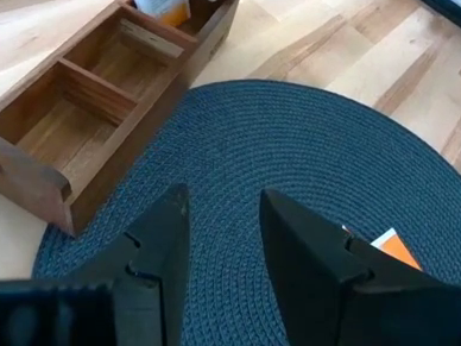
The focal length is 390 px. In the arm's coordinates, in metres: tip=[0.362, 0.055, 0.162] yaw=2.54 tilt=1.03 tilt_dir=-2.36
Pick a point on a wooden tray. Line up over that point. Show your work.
Wooden tray: at (96, 96)
Spot straight below the gripper: (137, 320)
Gap right in the image: about -0.047 m
Gap up in the image: about 0.136 m
Image right, in the arm's axes = (cos(yaw), sin(yaw)) = (cos(2.54), sin(2.54)) = (-0.824, 0.566)
Image up, in the arm's axes = (-sin(yaw), cos(yaw)) = (-0.566, -0.824)
Move = gap right * image right + gap up * image up = -0.047 * (-0.824, 0.566) + 0.136 * (-0.566, -0.824) = (-0.038, -0.139) m
Target = tip + move = (0.362, 0.055) + (-0.038, -0.139) = (0.324, -0.084) m
Length of the move = sqrt((-0.038)^2 + (-0.139)^2) = 0.144 m
Lined up already (within 0.02 m)? 0.144 >= 0.02, so no
